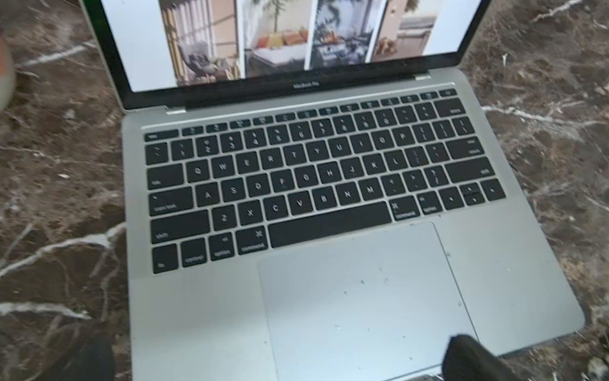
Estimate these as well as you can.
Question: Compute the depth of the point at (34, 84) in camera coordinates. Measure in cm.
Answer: I'd estimate 25.6 centimetres.

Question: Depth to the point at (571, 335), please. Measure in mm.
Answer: Estimated at 272 millimetres.

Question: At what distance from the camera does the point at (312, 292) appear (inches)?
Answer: Estimated at 9.4 inches.

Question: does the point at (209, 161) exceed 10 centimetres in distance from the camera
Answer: yes

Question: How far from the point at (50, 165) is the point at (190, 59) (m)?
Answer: Somewhere around 0.129 metres.

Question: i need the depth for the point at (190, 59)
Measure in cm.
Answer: That's 23.6 centimetres.

